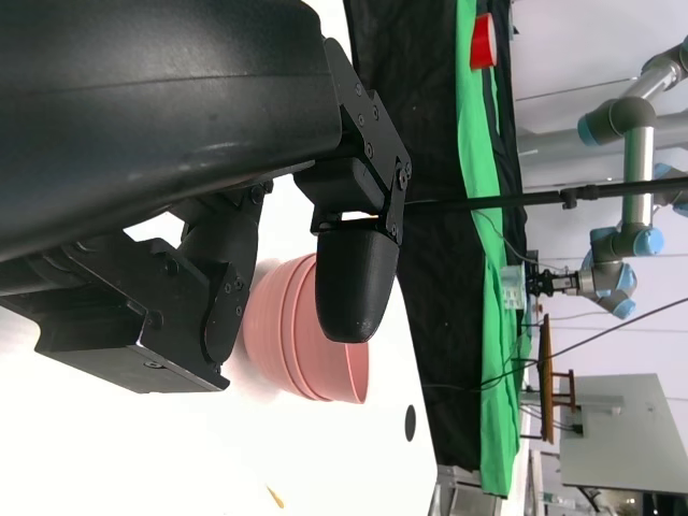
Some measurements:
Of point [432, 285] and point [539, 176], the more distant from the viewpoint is point [539, 176].
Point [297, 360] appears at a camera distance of 30.6 cm.
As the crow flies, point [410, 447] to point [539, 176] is 193.8 cm.
